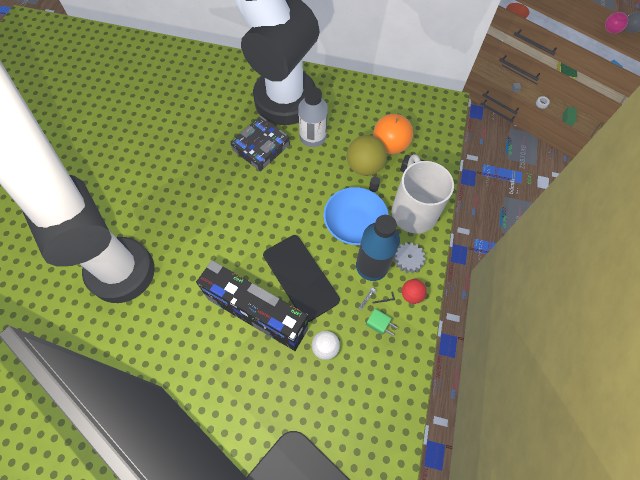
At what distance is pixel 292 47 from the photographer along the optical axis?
0.731m

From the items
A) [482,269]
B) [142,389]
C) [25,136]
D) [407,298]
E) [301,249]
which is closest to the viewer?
[25,136]

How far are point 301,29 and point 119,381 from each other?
600mm

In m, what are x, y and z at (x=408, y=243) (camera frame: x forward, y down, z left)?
(0.781, 0.006, -0.154)

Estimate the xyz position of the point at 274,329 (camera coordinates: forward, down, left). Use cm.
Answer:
(63.3, 12.6, 6.4)

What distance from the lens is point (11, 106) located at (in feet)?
1.287

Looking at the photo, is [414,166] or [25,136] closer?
[25,136]

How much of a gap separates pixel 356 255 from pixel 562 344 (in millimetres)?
477

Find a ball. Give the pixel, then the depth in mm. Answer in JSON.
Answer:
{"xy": [366, 155], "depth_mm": 778}

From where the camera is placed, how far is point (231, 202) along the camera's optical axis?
80.9 centimetres

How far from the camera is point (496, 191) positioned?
185.4 cm

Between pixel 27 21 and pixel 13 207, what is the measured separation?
1.570ft

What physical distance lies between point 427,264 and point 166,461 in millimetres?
546

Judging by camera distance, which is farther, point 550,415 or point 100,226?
point 550,415

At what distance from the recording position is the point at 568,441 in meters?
0.798

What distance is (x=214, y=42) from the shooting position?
3.800 feet

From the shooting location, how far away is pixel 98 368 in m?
0.382

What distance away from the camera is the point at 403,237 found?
785 mm
